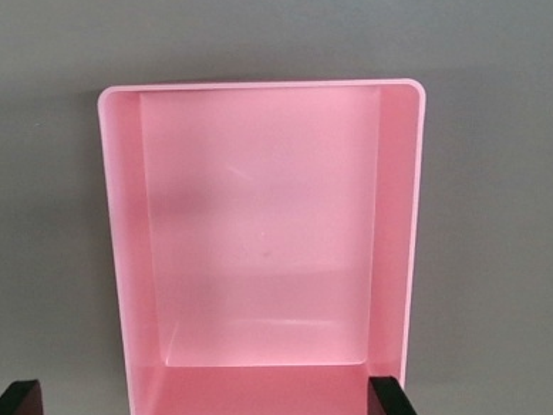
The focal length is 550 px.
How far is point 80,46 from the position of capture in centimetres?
47.4

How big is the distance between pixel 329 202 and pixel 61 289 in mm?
285

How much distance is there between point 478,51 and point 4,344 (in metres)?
0.554

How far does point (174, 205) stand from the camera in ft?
1.738

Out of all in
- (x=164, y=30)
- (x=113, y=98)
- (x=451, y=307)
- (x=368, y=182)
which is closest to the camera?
(x=113, y=98)

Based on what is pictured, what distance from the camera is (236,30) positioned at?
475mm

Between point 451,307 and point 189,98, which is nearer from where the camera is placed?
point 189,98

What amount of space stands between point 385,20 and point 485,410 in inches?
16.96

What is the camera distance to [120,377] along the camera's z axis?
592 millimetres

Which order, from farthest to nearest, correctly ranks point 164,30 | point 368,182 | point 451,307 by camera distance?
point 451,307 > point 368,182 > point 164,30

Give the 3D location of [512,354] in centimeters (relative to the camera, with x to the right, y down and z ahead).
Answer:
(24.7, 15.4, 59.8)

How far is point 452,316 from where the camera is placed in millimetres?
580

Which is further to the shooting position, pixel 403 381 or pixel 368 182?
pixel 368 182

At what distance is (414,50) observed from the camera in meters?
0.487

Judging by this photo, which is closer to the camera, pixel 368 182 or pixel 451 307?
pixel 368 182

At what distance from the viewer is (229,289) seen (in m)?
0.562

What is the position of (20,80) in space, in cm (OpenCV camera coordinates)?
(-23.3, -11.6, 48.2)

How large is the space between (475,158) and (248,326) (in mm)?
279

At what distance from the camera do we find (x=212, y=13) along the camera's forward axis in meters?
0.469

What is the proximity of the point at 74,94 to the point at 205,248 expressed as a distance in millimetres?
191

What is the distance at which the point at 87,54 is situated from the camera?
0.476 meters

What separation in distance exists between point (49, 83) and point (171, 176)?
0.459ft

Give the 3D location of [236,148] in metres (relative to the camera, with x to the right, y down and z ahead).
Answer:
(-0.038, -0.055, 0.511)
